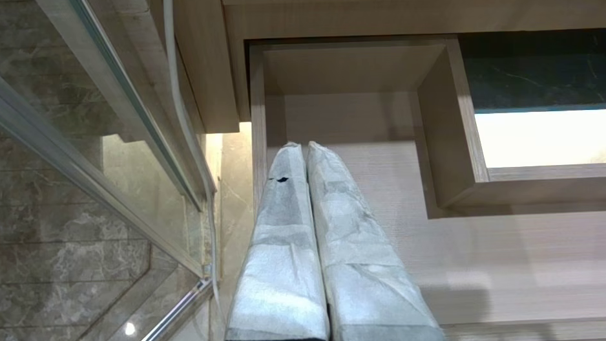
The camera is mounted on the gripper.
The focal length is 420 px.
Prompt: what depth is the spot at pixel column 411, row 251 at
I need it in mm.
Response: 588

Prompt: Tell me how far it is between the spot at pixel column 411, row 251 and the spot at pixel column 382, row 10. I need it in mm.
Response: 315

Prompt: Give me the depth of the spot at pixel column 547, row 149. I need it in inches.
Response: 26.9

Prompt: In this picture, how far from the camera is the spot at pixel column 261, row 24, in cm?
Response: 46.2

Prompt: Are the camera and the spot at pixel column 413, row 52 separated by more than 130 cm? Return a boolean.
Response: False

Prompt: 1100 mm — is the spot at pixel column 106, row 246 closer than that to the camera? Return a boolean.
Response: True

